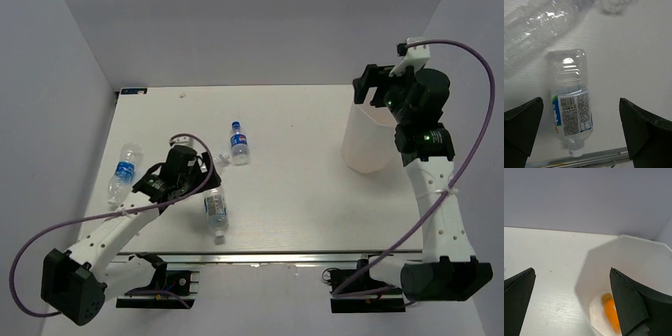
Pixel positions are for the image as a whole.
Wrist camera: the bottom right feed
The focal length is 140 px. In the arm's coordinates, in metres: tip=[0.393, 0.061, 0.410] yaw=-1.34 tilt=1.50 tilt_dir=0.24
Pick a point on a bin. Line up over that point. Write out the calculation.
Bin: pixel (635, 261)
Spot straight below the gripper: (580, 327)
Error right in the image ≈ 0.140 m
Error up in the image ≈ 0.117 m
Image right, in the arm's axes = (cos(yaw), sin(yaw)) = (cos(-1.34), sin(-1.34)) = (0.229, -0.973)
Image up, in the arm's axes = (-sin(yaw), cos(yaw)) = (0.973, 0.229)
Move = error right × image right + error up × image up = 0.140 × (0.229, -0.973) + 0.117 × (0.973, 0.229) = (0.146, -0.109) m
Target = tip + move = (0.393, 0.061) + (0.146, -0.109) = (0.539, -0.048) m
Distance to move = √(0.146² + (-0.109)²) = 0.182 m
Lined up already (within 0.02 m)? 0.182 ≥ 0.02, so no
